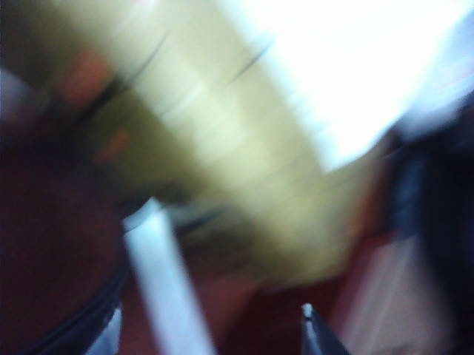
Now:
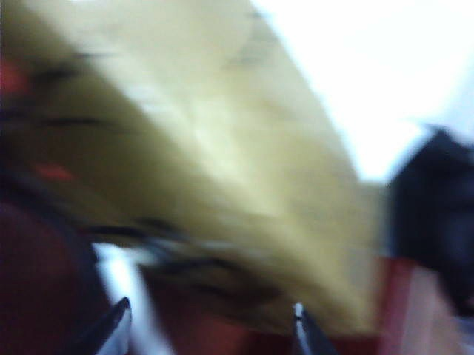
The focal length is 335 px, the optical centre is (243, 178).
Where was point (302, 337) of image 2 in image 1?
on the gripper
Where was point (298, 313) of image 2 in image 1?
on the gripper
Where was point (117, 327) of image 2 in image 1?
on the gripper
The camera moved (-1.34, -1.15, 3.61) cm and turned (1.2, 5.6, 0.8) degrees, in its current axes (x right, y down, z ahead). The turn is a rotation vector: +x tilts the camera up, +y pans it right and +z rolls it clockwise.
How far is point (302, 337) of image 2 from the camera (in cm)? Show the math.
In image 1: it moves with the camera, so can't triangulate
Depth by eye ≈ 8.6 cm
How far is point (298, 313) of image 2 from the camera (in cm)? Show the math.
In image 1: it moves with the camera, so can't triangulate
Depth by eye ≈ 9.3 cm
